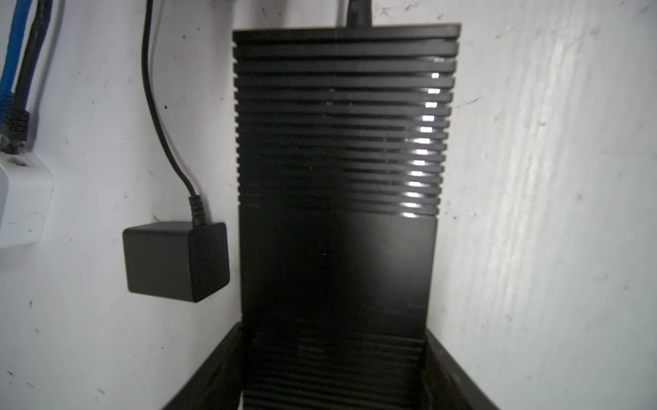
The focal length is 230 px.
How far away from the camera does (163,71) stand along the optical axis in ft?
0.462

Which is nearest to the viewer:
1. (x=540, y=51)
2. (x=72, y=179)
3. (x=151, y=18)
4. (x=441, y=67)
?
(x=441, y=67)

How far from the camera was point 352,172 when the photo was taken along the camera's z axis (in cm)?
6.9

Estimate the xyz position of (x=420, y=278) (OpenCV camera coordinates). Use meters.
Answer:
(0.029, 0.023, 0.073)

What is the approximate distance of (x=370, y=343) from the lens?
7.8 centimetres

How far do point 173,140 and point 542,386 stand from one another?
0.703 feet

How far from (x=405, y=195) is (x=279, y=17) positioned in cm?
10.6

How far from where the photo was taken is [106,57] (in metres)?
0.156

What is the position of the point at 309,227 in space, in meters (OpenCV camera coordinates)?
(-0.005, 0.008, 0.074)

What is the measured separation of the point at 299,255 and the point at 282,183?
22 mm

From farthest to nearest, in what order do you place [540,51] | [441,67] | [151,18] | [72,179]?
1. [72,179]
2. [151,18]
3. [540,51]
4. [441,67]

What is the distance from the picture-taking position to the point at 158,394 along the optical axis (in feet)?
0.545

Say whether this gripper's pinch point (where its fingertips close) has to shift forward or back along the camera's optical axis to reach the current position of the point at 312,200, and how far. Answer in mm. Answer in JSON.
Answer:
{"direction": "back", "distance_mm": 22}

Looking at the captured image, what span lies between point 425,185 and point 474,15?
0.072m

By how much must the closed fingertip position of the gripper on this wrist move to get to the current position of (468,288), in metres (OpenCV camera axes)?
(0.060, -0.016, 0.003)

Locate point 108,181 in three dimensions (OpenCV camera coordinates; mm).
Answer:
(-156, -12, 165)

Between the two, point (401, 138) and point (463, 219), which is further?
point (463, 219)

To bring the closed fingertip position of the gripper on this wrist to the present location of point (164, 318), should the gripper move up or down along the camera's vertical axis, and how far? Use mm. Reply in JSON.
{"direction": "down", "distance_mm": 25}

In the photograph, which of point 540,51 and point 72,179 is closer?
point 540,51

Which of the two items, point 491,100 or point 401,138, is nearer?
point 401,138

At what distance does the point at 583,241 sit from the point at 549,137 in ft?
0.123

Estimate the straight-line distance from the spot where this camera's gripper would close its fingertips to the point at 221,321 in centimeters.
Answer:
8.1

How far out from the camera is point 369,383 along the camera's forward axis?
3.13 inches

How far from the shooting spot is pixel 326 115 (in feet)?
0.222

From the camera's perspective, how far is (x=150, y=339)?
0.540 ft

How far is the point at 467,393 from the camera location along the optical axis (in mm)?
61
